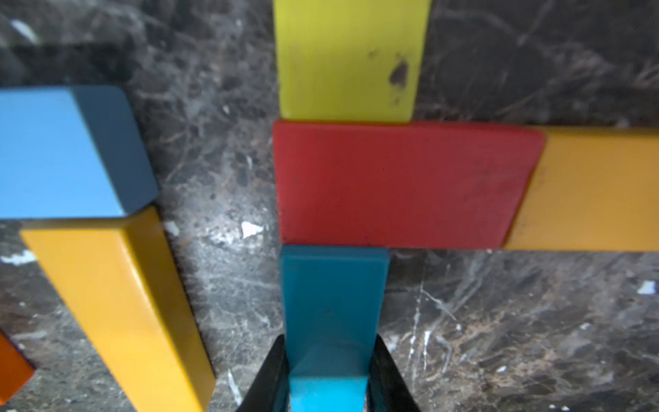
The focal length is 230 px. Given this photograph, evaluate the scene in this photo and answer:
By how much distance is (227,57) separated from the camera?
0.06 metres

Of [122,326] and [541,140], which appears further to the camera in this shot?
[122,326]

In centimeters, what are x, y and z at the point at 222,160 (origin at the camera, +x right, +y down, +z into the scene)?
(-3.1, -1.4, 6.9)

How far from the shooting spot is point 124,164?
6.1 cm

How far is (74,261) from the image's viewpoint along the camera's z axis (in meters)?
0.07

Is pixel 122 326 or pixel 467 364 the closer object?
pixel 122 326

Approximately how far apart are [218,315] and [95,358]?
0.233 ft

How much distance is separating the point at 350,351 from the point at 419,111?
0.240 feet

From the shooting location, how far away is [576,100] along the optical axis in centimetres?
6.2

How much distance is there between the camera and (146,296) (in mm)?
73

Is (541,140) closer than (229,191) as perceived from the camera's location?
Yes

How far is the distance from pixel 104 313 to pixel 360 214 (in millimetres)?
88

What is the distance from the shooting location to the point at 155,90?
62 millimetres

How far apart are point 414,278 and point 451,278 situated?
14 millimetres

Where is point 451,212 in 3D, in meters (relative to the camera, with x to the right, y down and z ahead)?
(0.032, 0.001, 0.060)

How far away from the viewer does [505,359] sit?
10.7 cm

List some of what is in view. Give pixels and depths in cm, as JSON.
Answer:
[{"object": "yellow block", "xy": [349, 60], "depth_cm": 4.6}, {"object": "short orange block", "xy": [592, 189], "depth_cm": 5.7}, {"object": "red block", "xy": [403, 185], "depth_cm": 5.7}, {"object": "blue block", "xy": [333, 285], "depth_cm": 6.6}]

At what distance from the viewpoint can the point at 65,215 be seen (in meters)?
0.06
